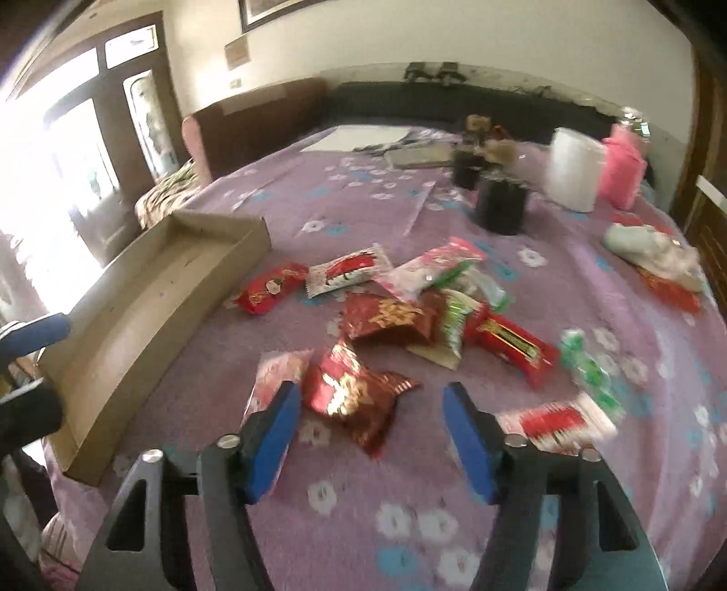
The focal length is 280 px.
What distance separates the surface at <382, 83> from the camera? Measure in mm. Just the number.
1170
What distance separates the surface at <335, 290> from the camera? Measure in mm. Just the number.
230
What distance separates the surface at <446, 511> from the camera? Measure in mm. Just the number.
117
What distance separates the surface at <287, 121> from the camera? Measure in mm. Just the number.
1290
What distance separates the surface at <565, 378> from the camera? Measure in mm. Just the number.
157
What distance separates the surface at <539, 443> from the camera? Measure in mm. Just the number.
116
